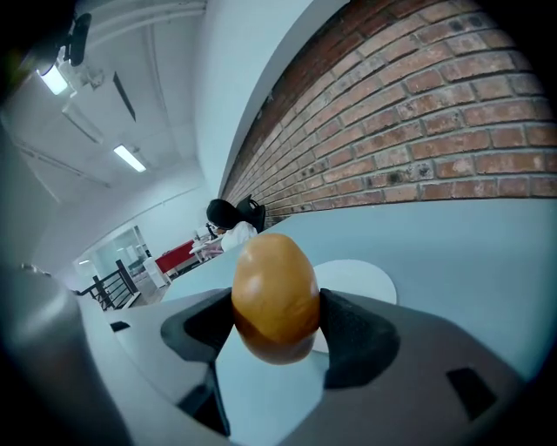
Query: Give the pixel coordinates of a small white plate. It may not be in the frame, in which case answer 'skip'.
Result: column 360, row 277
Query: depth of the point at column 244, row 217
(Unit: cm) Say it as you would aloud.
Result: One hundred one centimetres
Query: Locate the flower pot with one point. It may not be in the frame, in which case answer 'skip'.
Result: skip
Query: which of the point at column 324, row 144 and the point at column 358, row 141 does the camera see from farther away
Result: The point at column 324, row 144
